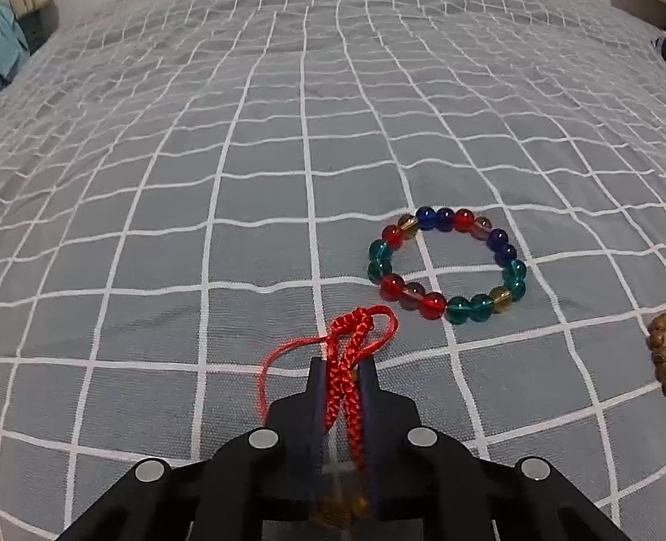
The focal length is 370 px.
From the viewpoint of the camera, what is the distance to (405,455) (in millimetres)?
74

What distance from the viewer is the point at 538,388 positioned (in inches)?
4.43

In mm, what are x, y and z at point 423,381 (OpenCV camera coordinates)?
(31, 38, 120)

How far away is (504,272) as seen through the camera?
144mm

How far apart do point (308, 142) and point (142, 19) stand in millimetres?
689

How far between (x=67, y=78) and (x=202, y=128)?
488 mm

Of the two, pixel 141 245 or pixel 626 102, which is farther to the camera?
pixel 626 102

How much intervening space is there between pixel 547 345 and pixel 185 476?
5.10 inches

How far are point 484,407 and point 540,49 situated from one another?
1.847 ft

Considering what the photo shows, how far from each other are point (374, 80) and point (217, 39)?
11.92 inches

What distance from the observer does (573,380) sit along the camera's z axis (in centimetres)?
11.2

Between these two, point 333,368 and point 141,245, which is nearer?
point 333,368

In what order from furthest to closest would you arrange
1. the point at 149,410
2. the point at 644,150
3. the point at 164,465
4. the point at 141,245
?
the point at 644,150 → the point at 141,245 → the point at 149,410 → the point at 164,465

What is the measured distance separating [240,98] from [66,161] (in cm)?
16.0

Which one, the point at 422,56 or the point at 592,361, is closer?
the point at 592,361

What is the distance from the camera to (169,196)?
0.185 meters

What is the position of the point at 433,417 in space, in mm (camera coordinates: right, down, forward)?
(33, 49, 112)

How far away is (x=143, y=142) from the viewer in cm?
23.2

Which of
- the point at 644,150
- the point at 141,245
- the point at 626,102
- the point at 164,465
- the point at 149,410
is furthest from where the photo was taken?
the point at 626,102

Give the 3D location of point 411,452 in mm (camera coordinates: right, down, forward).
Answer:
(17, 40, 72)

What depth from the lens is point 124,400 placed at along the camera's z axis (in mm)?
114

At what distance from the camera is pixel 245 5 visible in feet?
1.795

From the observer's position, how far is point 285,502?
63 millimetres
